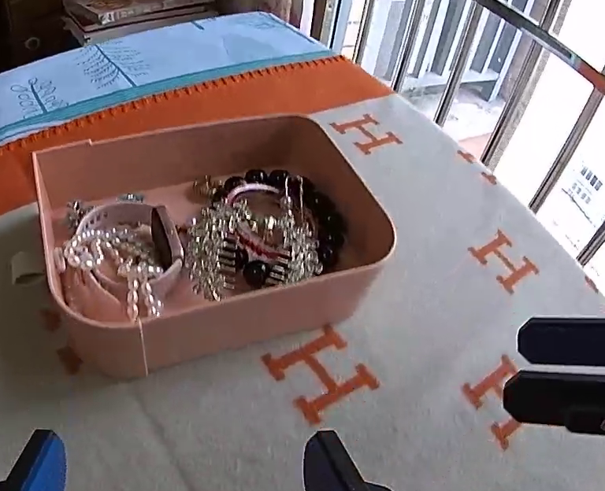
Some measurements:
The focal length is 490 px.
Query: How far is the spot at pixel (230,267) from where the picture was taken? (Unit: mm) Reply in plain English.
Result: That's 249 millimetres.
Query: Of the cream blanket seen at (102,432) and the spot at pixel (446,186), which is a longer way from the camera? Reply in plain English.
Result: The farther one is the spot at pixel (446,186).
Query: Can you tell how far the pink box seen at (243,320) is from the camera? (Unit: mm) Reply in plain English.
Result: I'd say 221 millimetres.
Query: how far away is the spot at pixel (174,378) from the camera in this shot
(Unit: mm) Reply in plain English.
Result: I'd say 224 millimetres.
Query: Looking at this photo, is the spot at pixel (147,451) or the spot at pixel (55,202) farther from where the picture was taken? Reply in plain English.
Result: The spot at pixel (55,202) lies farther out.
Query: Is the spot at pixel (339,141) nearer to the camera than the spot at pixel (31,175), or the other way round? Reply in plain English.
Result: The spot at pixel (31,175).
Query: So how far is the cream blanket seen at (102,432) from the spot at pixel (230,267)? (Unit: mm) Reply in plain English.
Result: Close to 105 millimetres.
